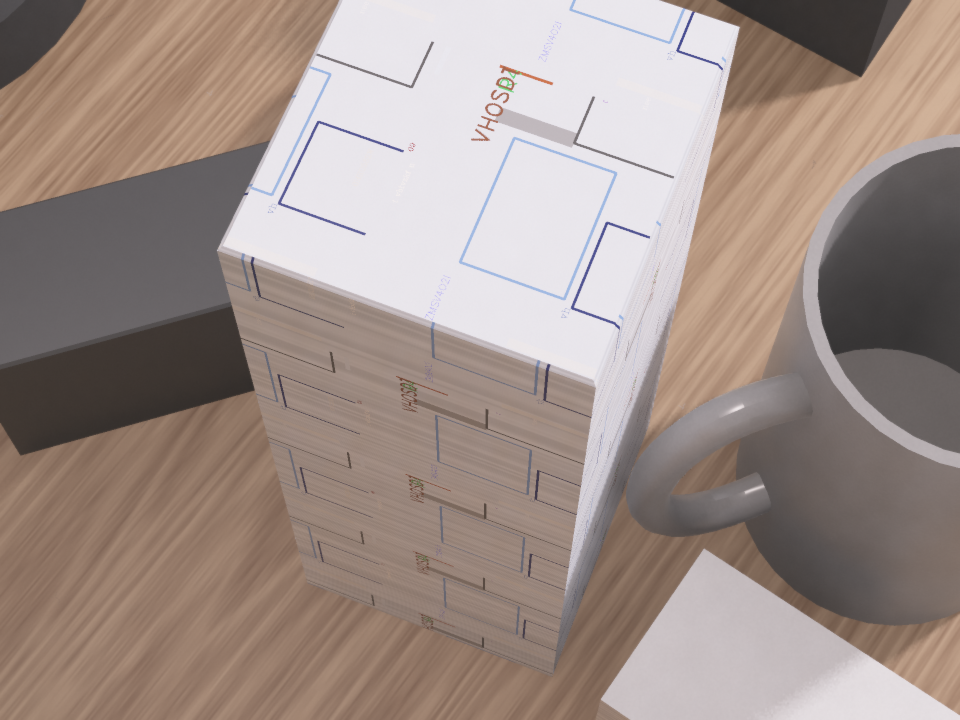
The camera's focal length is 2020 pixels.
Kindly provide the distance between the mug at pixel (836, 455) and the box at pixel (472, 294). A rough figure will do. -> 5 in.
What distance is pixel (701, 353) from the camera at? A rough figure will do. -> 21 in.
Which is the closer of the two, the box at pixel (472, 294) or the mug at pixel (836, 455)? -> The box.
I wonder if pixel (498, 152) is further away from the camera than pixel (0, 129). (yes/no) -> No.
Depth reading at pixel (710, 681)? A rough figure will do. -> 18 in.
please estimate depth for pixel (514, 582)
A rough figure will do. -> 17 in.
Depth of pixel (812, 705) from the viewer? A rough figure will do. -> 17 in.
